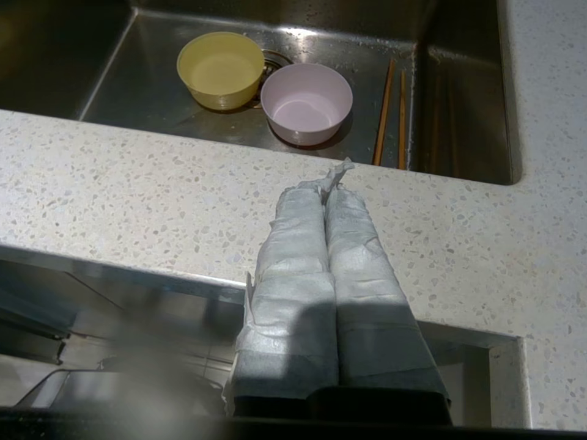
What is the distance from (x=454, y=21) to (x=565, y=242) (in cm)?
32.9

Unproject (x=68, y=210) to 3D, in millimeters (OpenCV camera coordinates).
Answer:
(-147, -6, 251)

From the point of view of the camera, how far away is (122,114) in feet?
1.822

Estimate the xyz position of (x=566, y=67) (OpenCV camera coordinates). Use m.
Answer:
(0.210, -0.117, 0.307)

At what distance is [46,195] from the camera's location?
25.5cm

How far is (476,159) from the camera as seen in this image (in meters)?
0.334

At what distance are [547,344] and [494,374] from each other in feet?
0.123

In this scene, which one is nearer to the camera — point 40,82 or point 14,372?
point 40,82

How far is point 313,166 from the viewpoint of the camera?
0.884ft

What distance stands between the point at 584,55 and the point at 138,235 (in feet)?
1.181

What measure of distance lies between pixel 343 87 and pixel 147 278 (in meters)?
0.396

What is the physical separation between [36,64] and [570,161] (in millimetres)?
565

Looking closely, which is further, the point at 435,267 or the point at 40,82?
the point at 40,82

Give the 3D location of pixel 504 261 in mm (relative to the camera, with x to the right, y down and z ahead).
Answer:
(126, 25, 238)

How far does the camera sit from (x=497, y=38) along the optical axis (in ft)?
1.099

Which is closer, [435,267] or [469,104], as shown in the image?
[435,267]

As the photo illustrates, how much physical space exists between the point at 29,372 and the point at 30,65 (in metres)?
0.858

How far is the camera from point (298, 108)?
21.70 inches

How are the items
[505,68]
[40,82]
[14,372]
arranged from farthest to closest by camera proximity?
[14,372] → [40,82] → [505,68]

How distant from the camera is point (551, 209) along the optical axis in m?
0.253

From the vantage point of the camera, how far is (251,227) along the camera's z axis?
24.6 centimetres

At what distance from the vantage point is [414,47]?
1.982ft

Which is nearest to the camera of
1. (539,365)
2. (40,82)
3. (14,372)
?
(539,365)
